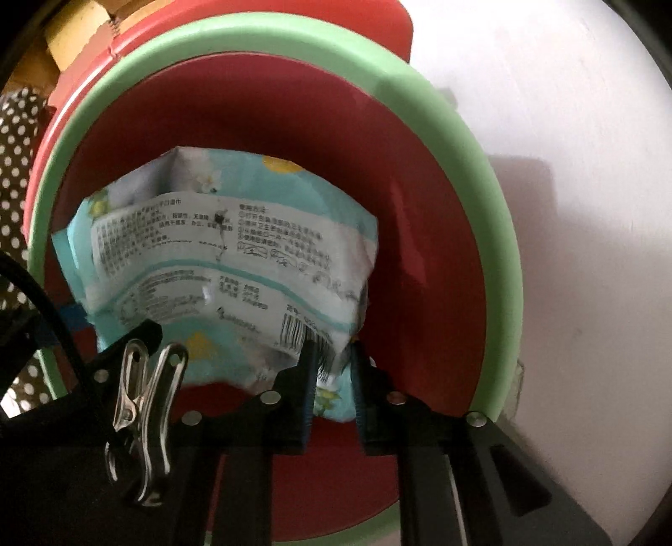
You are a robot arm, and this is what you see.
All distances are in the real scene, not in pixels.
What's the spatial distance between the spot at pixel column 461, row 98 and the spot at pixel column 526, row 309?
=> about 8.5 in
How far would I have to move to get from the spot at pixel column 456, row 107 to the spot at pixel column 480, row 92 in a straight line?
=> about 2.0 in
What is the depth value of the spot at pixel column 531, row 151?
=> about 5.2 in
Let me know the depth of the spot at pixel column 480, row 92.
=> about 6.1 in
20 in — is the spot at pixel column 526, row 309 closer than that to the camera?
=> yep
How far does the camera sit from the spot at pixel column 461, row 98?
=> about 7.3 in
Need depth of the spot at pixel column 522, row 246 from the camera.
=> about 7.2 in
